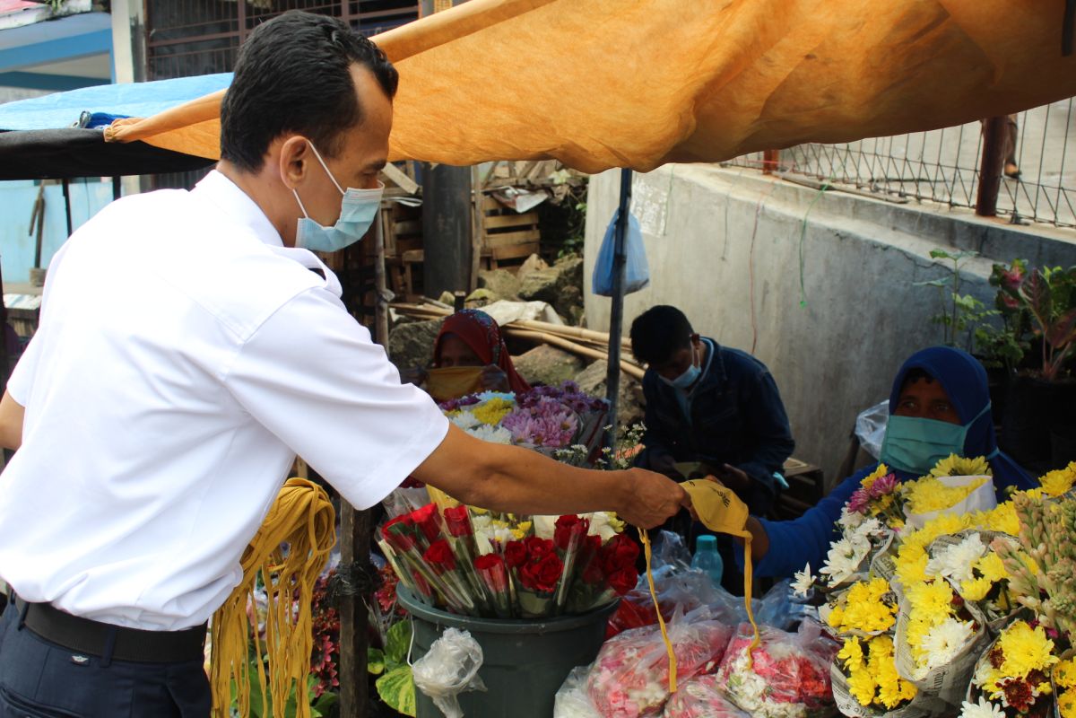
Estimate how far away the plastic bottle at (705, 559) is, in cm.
312.5
